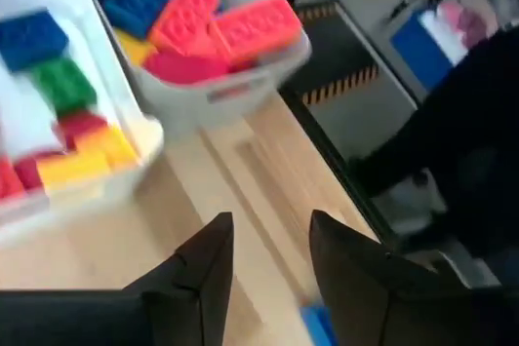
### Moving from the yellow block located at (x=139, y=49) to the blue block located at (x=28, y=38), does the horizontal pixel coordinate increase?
no

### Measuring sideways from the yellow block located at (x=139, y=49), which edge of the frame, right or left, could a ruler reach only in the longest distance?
right

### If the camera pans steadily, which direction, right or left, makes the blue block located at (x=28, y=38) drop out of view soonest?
right

